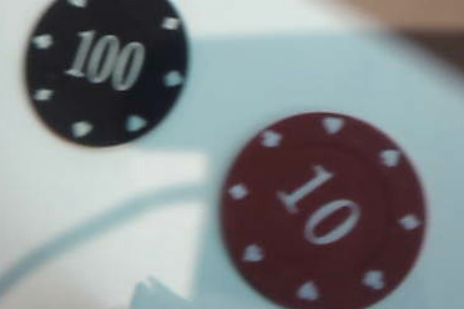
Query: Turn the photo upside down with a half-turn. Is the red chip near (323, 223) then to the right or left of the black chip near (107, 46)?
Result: left
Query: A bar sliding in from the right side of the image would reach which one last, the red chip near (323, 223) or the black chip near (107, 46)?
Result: the black chip
